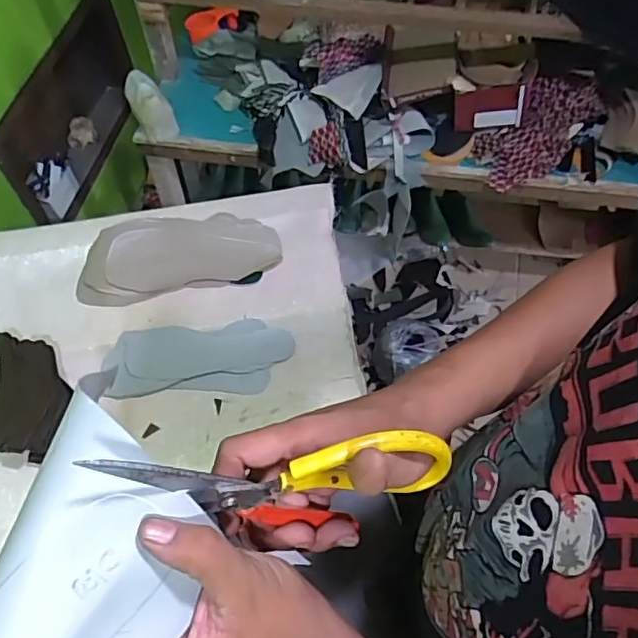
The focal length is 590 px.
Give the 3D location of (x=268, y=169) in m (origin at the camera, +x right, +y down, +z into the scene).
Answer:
(-0.103, -0.306, 1.212)

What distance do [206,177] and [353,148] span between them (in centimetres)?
57.5

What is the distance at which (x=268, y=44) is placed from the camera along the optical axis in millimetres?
1255

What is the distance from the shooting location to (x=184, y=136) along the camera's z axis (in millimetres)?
1219

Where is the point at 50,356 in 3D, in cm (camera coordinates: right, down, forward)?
(-37.0, 5.2, 81.4)

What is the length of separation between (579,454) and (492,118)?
1.00 m

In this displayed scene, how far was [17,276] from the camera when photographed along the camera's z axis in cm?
91.2

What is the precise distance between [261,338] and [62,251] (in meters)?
0.35

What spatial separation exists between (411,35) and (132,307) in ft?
2.70

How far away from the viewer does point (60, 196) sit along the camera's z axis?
152.2 cm

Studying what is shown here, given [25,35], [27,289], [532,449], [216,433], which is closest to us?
[532,449]

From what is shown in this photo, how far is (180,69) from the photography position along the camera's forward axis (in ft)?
4.20

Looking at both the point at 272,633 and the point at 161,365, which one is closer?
the point at 272,633

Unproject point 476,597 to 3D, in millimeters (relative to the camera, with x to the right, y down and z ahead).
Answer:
(97, 172, 365)

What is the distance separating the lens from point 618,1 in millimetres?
1129

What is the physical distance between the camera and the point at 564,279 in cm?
44.9

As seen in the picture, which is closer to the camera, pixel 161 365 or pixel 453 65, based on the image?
pixel 161 365

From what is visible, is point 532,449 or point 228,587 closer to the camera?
point 228,587

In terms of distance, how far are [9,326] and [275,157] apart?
0.59m

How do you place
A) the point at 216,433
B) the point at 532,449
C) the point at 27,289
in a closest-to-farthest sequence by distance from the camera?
the point at 532,449 → the point at 216,433 → the point at 27,289

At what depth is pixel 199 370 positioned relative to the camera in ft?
2.77

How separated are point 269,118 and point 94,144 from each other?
73.6cm

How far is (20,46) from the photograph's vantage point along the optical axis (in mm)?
1276
